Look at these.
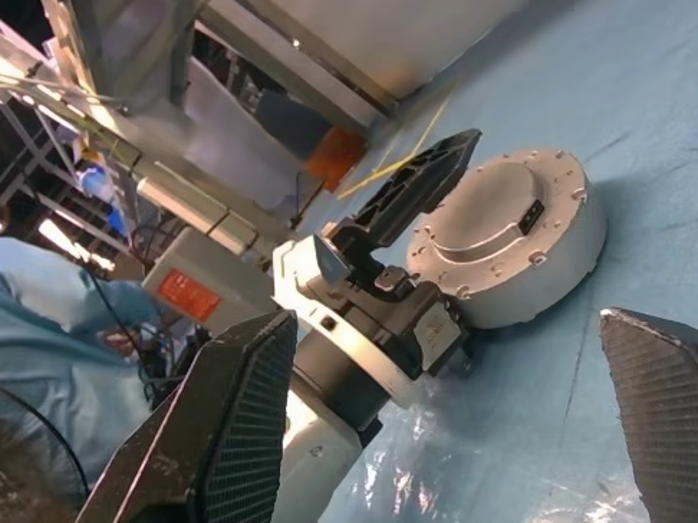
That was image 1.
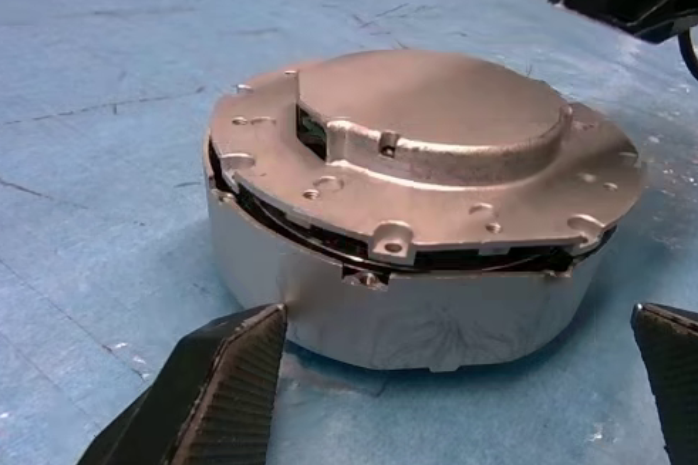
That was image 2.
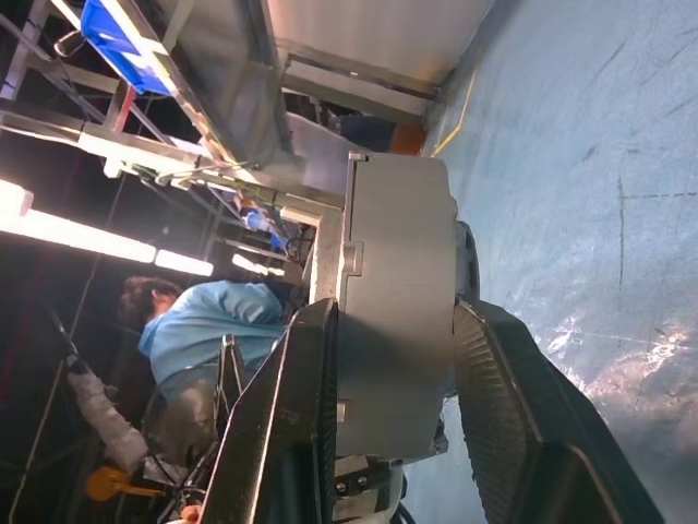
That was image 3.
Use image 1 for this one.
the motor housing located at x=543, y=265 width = 8.2 cm.
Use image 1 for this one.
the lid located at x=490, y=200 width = 8.3 cm.
